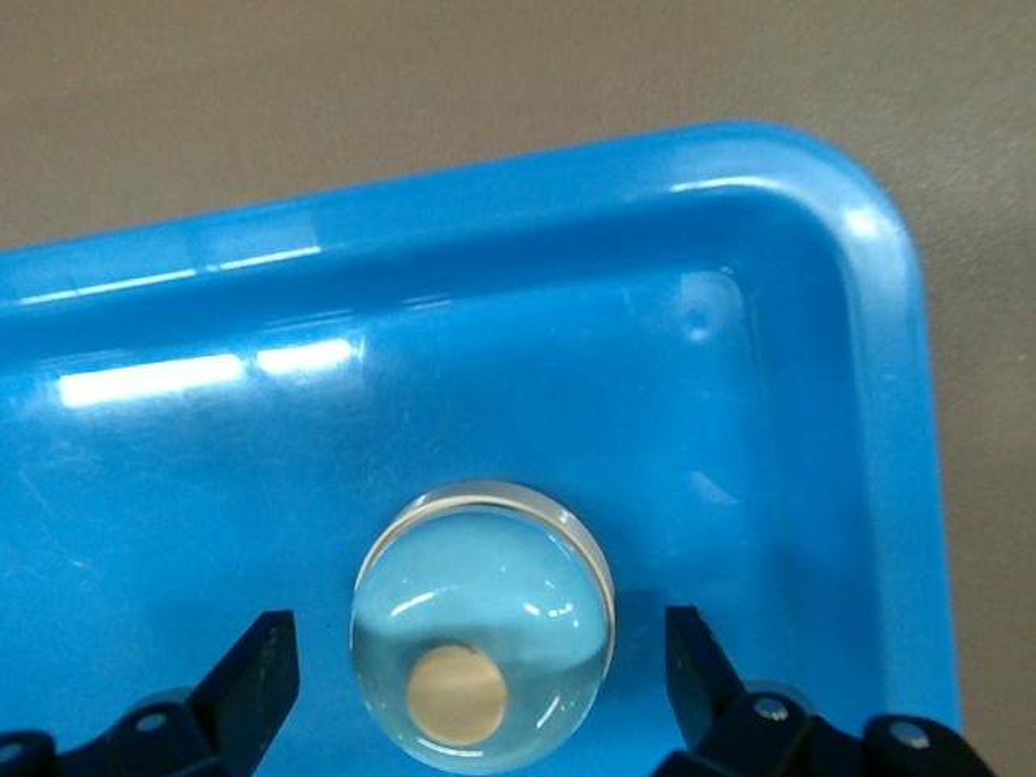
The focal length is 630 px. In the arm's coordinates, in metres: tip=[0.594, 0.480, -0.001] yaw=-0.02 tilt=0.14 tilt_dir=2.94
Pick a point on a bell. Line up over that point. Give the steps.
Bell: at (483, 628)
Where the gripper would land: (480, 619)
Error right in the image ≈ 0.008 m
Error up in the image ≈ 0.016 m
Image right, in the arm's axes = (cos(yaw), sin(yaw)) = (cos(-0.02), sin(-0.02)) = (1.000, -0.020)
Image up, in the arm's axes = (-sin(yaw), cos(yaw)) = (0.020, 1.000)
Move = error right × image right + error up × image up = 0.008 × (1.000, -0.020) + 0.016 × (0.020, 1.000) = (0.008, 0.016) m
Target = tip + move = (0.594, 0.480) + (0.008, 0.016) = (0.602, 0.496) m
Distance to move = √(0.008² + 0.016²) = 0.018 m
Already lined up (within 0.02 m)? 0.018 < 0.02, so yes
